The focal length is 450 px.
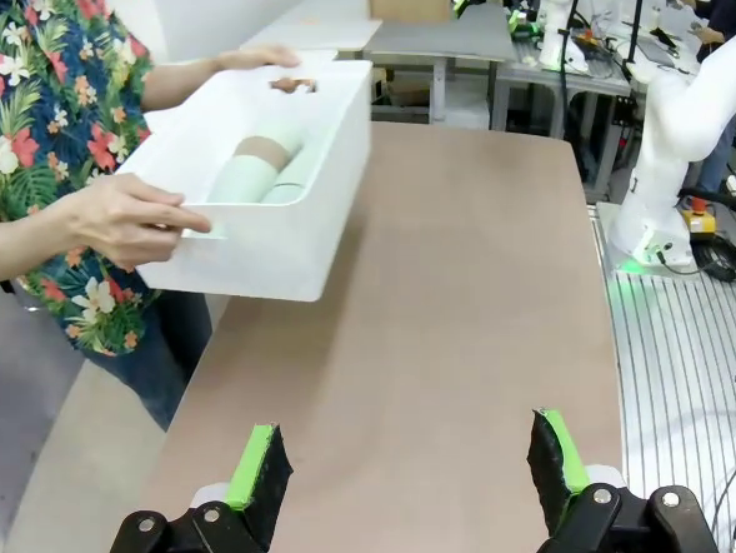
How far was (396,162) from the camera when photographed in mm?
952

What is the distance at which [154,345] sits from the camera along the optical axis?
2.583ft

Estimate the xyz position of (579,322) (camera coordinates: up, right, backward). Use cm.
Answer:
(-6.8, 32.4, -64.3)

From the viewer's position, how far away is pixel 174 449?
1.750ft

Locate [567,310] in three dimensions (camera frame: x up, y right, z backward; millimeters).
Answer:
(-52, 311, -658)

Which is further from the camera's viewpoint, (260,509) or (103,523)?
(103,523)

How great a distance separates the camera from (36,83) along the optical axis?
0.43 metres

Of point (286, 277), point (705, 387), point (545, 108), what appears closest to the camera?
point (286, 277)

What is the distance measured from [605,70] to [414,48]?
0.91 m

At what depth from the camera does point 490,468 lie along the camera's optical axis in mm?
503

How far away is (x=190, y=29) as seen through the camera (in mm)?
1803

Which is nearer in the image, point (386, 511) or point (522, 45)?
point (386, 511)

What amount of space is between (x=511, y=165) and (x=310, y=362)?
2.021 ft

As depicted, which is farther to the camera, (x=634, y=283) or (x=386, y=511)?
(x=634, y=283)

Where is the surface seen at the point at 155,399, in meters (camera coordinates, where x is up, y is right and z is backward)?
(-0.258, -0.450, -0.863)

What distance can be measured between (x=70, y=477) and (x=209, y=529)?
185.2 centimetres

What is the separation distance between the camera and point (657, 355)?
739mm

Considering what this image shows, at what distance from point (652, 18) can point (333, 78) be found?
2.91 metres

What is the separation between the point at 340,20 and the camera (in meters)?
2.19

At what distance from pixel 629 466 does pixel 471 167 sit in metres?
0.66

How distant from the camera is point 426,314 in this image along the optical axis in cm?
67.0

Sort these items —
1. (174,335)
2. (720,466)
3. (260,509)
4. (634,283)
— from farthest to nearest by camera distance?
(174,335)
(634,283)
(720,466)
(260,509)

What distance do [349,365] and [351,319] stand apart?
0.08m
